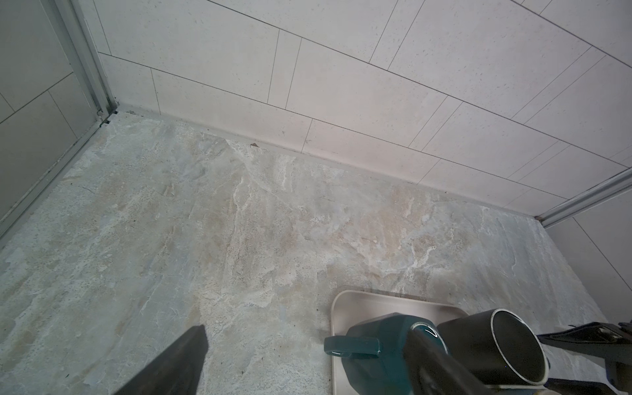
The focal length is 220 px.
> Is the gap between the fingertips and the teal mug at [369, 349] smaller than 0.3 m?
yes
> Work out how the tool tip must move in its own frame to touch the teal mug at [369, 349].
right by 0.072 m / down by 0.145 m / forward by 0.088 m
